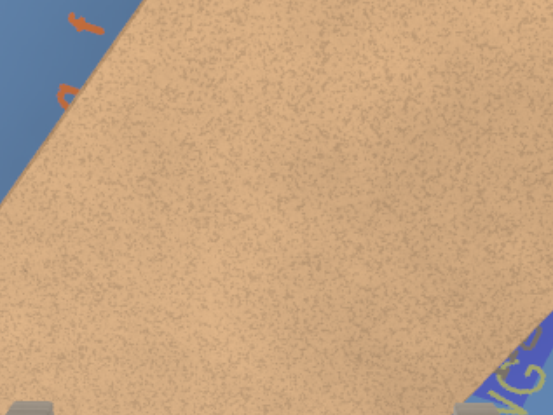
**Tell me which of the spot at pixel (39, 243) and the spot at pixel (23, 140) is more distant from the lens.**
The spot at pixel (23, 140)

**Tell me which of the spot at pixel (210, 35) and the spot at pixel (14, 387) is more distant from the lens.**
The spot at pixel (14, 387)

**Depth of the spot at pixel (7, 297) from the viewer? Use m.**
0.188 metres

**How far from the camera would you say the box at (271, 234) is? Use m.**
0.181 metres

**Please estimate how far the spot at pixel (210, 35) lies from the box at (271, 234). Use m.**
0.047 metres

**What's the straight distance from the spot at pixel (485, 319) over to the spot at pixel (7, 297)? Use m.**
0.110 metres

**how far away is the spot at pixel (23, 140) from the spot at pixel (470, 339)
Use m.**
0.124 metres

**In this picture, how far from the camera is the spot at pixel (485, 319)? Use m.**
0.188 metres

